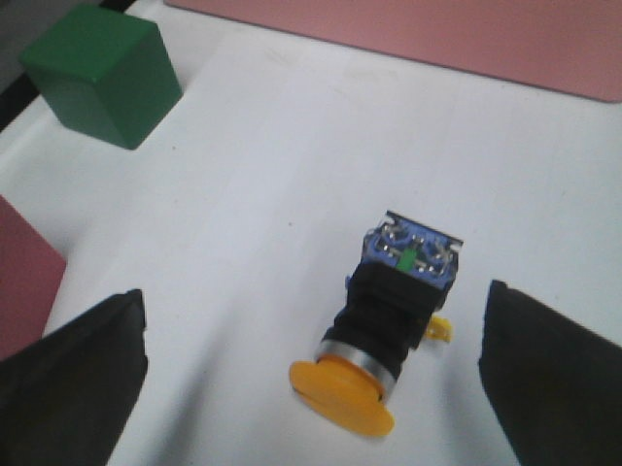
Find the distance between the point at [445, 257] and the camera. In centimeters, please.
18.0
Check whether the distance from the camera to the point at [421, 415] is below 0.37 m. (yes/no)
yes
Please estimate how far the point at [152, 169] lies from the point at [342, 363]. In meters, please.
0.147
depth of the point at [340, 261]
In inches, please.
8.3
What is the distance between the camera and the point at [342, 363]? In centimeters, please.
15.6
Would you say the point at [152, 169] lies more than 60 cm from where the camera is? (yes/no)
no
